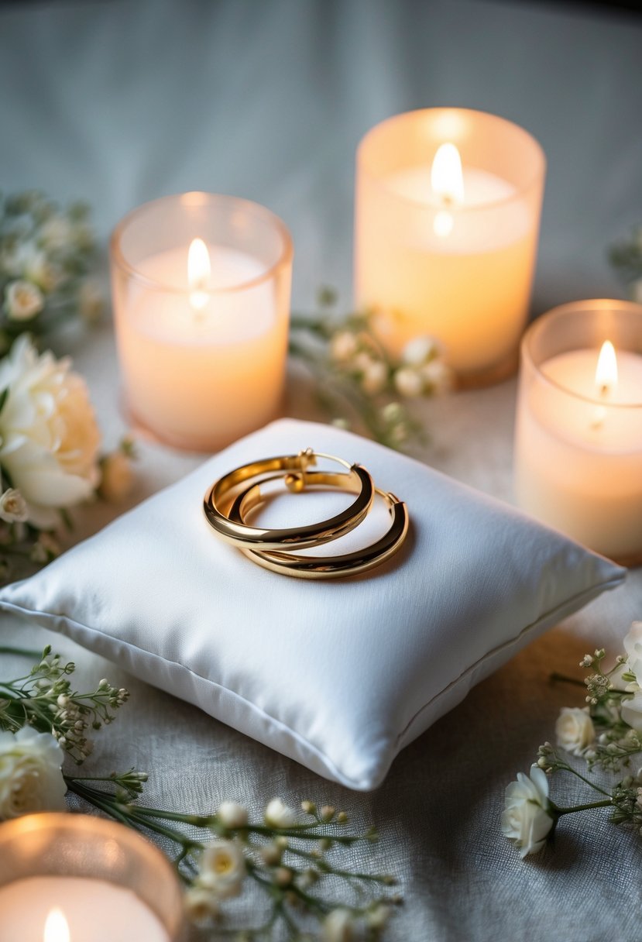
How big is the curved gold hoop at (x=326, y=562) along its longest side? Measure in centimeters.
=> 5.0
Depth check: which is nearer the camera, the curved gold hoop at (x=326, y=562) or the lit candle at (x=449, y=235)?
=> curved gold hoop
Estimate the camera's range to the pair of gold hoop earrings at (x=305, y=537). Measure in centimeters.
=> 47.5
